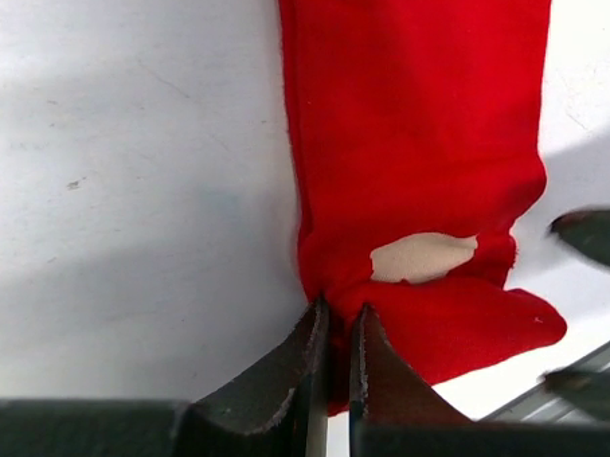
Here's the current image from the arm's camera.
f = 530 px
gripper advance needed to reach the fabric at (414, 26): 46 millimetres.
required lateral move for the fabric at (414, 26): Right.
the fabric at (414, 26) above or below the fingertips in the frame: Above.
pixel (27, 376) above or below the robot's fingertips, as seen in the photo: Below.
